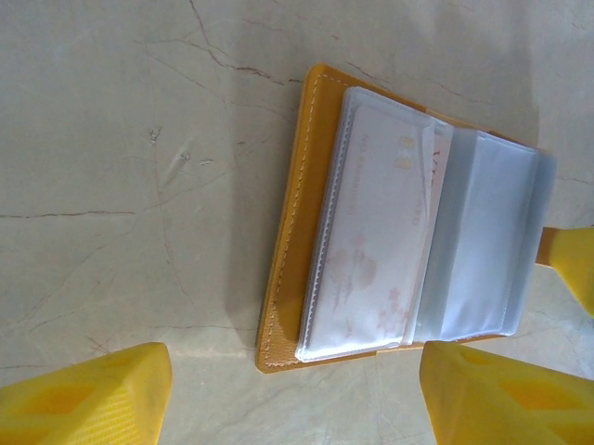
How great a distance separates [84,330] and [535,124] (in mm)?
225

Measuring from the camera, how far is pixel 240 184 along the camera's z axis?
0.376 ft

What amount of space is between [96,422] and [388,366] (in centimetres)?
13.5

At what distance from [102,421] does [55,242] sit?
51mm

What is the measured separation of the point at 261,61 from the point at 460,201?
100 mm

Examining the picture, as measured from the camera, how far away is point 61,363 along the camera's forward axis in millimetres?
98

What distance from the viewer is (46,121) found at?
87 mm

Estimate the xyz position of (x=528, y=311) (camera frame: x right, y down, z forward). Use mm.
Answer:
(148, 55, 225)

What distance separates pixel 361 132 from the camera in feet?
0.397

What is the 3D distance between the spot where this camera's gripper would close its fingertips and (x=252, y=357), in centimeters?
4.0

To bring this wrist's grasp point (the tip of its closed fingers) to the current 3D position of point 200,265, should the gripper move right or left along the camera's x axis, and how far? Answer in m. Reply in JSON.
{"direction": "left", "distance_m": 0.029}

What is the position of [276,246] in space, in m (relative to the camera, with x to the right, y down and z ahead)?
(-0.005, 0.007, 0.122)

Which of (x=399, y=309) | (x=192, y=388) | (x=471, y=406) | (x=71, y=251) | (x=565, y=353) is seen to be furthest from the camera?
(x=565, y=353)

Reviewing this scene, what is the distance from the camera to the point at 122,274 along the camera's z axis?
0.333 feet

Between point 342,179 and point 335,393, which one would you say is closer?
point 342,179

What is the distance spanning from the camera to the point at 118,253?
3.95 inches

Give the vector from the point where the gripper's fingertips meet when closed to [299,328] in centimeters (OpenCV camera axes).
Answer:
(0.2, 0.2, 3.5)

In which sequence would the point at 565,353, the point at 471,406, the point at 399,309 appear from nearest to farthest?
the point at 471,406
the point at 399,309
the point at 565,353

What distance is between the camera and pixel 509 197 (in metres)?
0.172

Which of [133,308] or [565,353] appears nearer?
[133,308]

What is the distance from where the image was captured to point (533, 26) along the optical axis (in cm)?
17.6

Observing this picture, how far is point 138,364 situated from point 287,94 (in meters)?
0.088

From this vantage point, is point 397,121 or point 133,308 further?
point 397,121

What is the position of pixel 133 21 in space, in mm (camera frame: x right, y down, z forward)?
(-41, -52, 92)

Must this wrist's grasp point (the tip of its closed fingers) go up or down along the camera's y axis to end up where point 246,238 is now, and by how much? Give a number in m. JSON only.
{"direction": "up", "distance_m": 0.030}

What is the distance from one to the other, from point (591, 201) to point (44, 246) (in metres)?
0.305

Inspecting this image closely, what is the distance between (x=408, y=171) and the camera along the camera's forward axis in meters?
0.136
